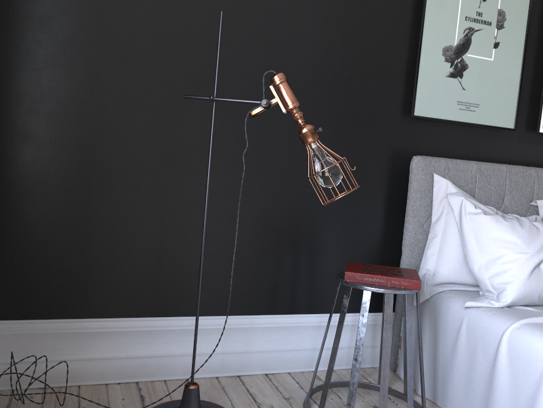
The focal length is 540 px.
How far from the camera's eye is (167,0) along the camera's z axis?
2680 millimetres

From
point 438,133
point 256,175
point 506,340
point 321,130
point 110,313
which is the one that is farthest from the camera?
point 438,133

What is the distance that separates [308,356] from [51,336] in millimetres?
1383

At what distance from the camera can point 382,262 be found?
3.26 m

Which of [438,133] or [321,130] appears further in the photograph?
[438,133]

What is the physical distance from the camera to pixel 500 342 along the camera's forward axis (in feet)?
7.89

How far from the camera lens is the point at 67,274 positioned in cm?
267

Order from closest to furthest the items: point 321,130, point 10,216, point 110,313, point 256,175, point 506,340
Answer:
point 321,130, point 506,340, point 10,216, point 110,313, point 256,175

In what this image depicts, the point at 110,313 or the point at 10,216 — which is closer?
the point at 10,216

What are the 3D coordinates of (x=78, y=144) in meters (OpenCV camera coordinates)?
(-0.93, -0.29, 2.62)

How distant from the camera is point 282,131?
2.95 m

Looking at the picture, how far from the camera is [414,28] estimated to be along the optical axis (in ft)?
10.4

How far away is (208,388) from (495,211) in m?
1.86

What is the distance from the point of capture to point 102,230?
2699mm

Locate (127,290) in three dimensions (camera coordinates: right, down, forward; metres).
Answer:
(-0.73, 0.44, 2.77)

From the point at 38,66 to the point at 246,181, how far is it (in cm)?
115

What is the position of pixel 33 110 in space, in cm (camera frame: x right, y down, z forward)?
(-111, -43, 254)

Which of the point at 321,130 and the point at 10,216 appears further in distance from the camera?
the point at 10,216

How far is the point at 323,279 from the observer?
10.3 feet

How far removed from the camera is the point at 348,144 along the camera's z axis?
3.10m

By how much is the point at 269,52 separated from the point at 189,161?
0.72m

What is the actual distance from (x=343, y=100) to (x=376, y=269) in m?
1.01

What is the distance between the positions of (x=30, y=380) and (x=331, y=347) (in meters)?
1.61
